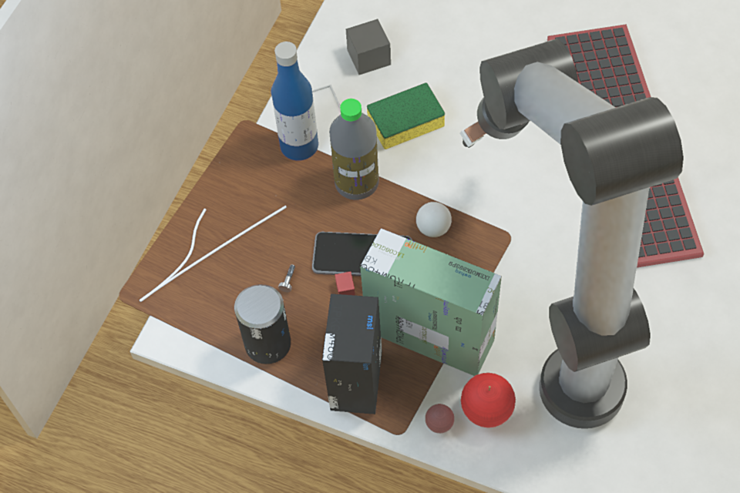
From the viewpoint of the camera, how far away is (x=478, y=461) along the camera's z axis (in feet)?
5.647

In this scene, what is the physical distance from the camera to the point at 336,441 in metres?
2.406

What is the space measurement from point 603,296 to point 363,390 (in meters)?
0.370

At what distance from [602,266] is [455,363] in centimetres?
38.9

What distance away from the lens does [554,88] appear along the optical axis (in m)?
1.454

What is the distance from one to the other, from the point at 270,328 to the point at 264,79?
123.1 cm

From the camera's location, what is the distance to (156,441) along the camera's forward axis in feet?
7.936

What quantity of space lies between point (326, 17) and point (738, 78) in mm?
668

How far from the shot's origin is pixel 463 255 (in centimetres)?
187.7

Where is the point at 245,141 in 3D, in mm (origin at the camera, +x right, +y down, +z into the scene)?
(-193, -163, 1992)

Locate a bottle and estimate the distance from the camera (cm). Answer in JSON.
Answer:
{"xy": [354, 152], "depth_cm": 182.1}

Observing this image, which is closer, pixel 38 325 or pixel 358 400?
pixel 358 400

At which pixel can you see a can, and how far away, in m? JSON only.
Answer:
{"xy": [263, 323], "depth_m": 1.696}

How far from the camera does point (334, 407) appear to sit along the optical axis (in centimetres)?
174.8

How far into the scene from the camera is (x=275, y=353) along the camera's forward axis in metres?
1.774

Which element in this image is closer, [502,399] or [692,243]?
[502,399]

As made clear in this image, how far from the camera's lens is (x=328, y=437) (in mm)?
2410

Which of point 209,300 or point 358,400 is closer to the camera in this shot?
point 358,400

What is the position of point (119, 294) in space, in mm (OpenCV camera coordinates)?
(-363, 70, 1864)
